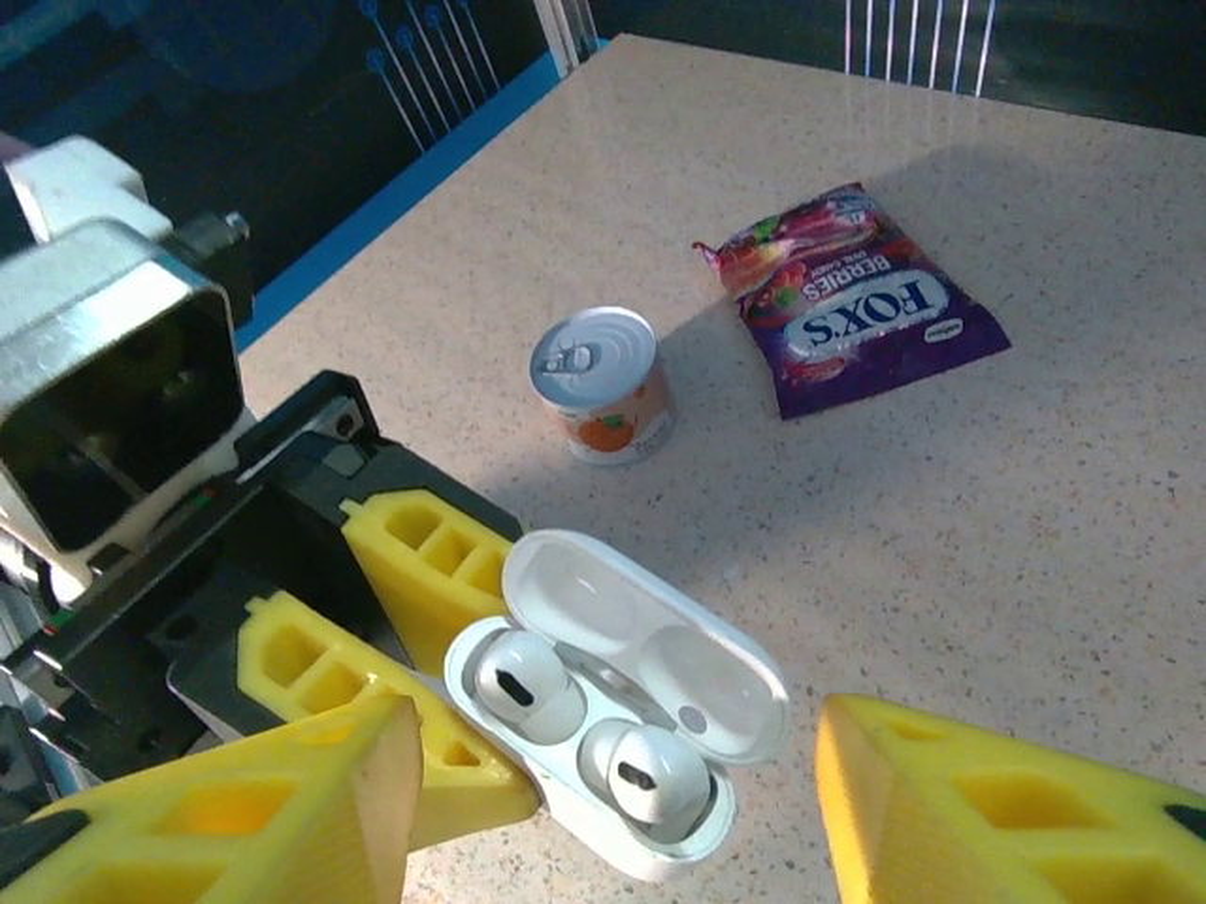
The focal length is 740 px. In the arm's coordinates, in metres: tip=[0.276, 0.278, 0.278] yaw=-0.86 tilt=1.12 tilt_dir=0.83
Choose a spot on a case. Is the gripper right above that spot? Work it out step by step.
Case: pixel (735, 707)
Spot straight below the gripper: (670, 796)
Gap right in the image ≈ 0.012 m
Gap up in the image ≈ 0.014 m
Image right, in the arm's axes = (cos(yaw), sin(yaw)) = (cos(-0.86), sin(-0.86)) = (0.652, -0.758)
Image up, in the arm's axes = (-sin(yaw), cos(yaw)) = (0.758, 0.652)
Move = gap right × image right + gap up × image up = 0.012 × (0.652, -0.758) + 0.014 × (0.758, 0.652) = (0.018, 0.000) m
Target = tip + move = (0.276, 0.278) + (0.018, 0.000) = (0.294, 0.278) m
Distance to move = √(0.018² + 0.000²) = 0.018 m
Lined up (within 0.02 m)? 0.018 < 0.02, so yes
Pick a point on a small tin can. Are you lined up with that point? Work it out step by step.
Small tin can: pixel (603, 387)
Spot straight below the gripper: (670, 796)
Gap right in the image ≈ -0.055 m
Gap up in the image ≈ 0.248 m
Image right, in the arm's axes = (cos(yaw), sin(yaw)) = (cos(-0.86), sin(-0.86)) = (0.652, -0.758)
Image up, in the arm's axes = (-sin(yaw), cos(yaw)) = (0.758, 0.652)
Move = gap right × image right + gap up × image up = -0.055 × (0.652, -0.758) + 0.248 × (0.758, 0.652) = (0.152, 0.203) m
Target = tip + move = (0.276, 0.278) + (0.152, 0.203) = (0.428, 0.481) m
Distance to move = √(0.152² + 0.203²) = 0.254 m
Lined up (within 0.02 m)? 0.254 ≥ 0.02, so no
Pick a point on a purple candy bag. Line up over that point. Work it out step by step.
Purple candy bag: pixel (858, 302)
Spot straight below the gripper: (670, 796)
Gap right in the image ≈ 0.092 m
Gap up in the image ≈ 0.300 m
Image right, in the arm's axes = (cos(yaw), sin(yaw)) = (cos(-0.86), sin(-0.86)) = (0.652, -0.758)
Image up, in the arm's axes = (-sin(yaw), cos(yaw)) = (0.758, 0.652)
Move = gap right × image right + gap up × image up = 0.092 × (0.652, -0.758) + 0.300 × (0.758, 0.652) = (0.287, 0.126) m
Target = tip + move = (0.276, 0.278) + (0.287, 0.126) = (0.563, 0.404) m
Distance to move = √(0.287² + 0.126²) = 0.313 m
Already lined up (within 0.02 m)? 0.313 ≥ 0.02, so no
